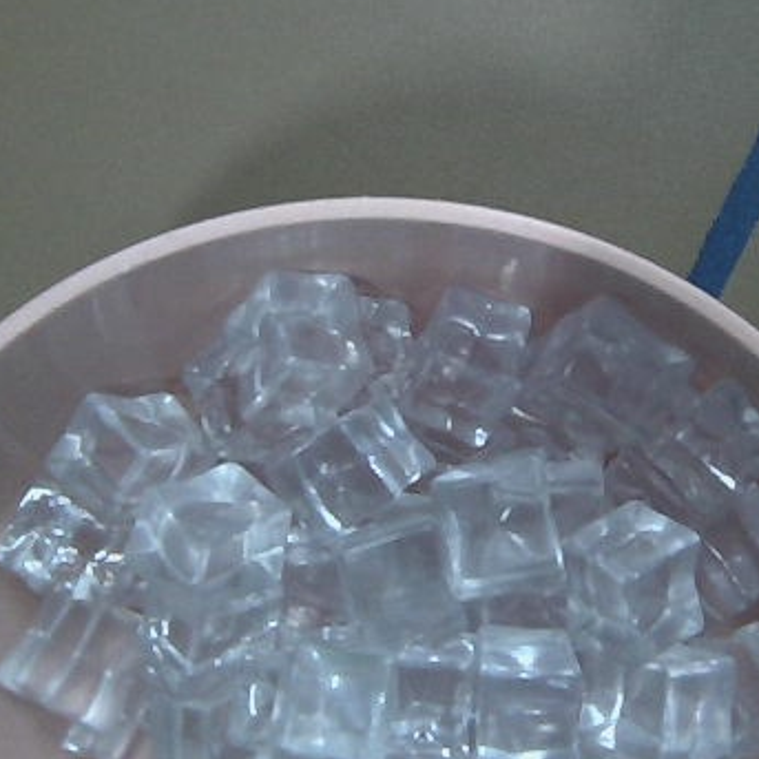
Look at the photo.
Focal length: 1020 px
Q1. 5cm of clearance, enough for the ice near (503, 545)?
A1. yes

